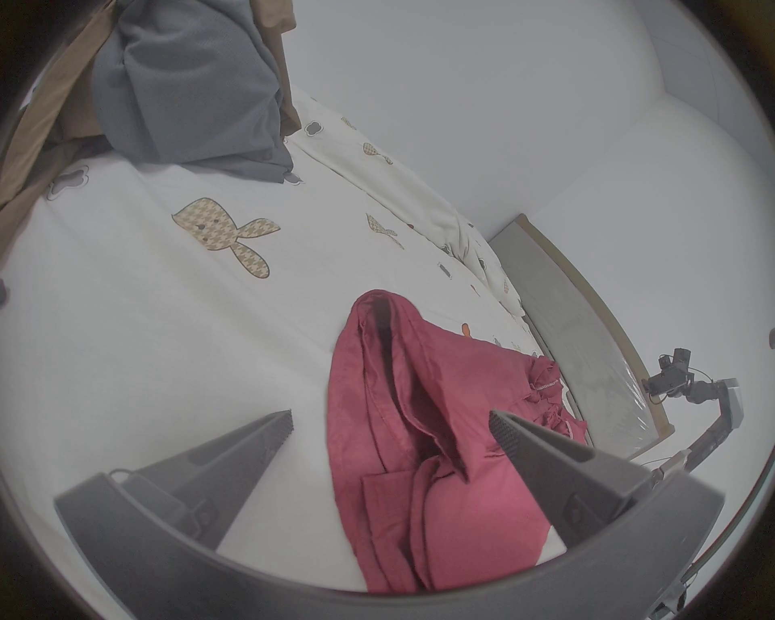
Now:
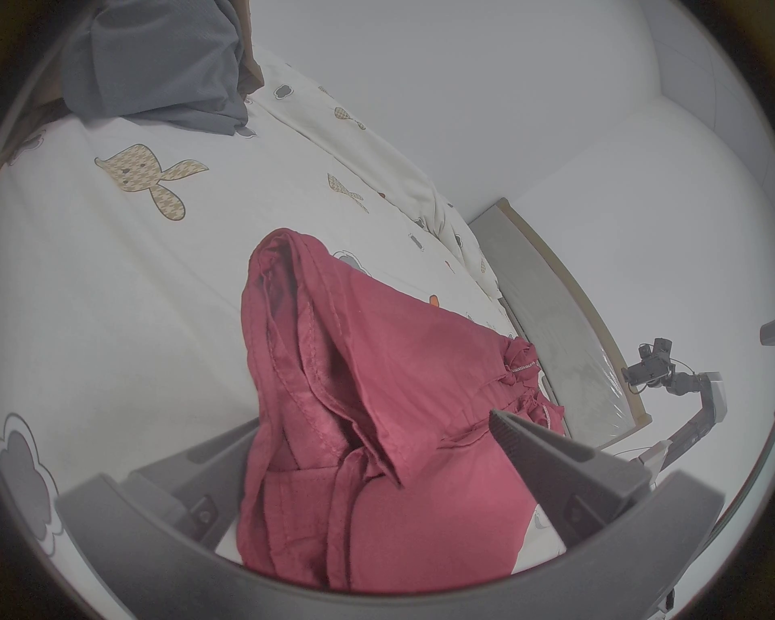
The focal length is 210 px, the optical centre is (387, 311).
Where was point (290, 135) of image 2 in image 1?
[327, 174]
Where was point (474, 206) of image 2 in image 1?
[493, 223]
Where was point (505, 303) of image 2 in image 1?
[528, 320]
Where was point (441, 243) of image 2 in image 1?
[466, 267]
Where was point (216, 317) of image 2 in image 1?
[317, 364]
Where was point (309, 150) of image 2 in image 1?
[345, 189]
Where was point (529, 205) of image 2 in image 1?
[547, 219]
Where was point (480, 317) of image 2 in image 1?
[505, 339]
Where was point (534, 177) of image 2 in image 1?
[551, 191]
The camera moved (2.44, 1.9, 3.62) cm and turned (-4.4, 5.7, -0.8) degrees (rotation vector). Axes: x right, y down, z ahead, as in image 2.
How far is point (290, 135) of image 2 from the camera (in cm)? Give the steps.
Same point in image 1: (327, 174)
Lens distortion: too large to triangulate
Depth ~ 26.9 cm
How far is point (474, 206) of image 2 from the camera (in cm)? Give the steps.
Same point in image 1: (493, 223)
Lens distortion: too large to triangulate
Depth ~ 122.0 cm
